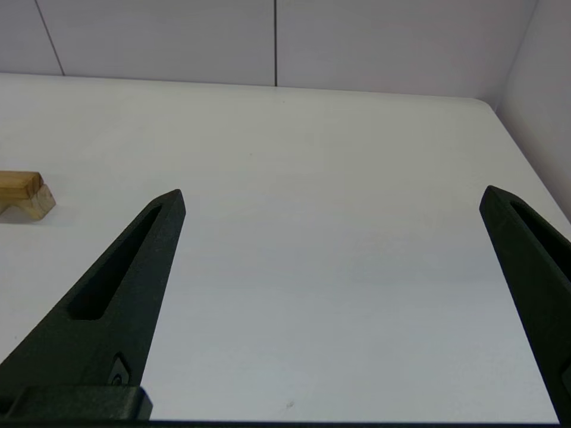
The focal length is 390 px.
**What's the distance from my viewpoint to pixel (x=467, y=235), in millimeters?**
431 millimeters

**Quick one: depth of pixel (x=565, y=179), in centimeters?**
50.6 centimeters

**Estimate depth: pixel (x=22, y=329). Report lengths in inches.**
11.9 inches

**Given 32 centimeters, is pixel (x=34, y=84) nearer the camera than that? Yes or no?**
no

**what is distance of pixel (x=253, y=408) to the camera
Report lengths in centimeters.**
27.3 centimeters

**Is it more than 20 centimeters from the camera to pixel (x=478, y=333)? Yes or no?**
yes

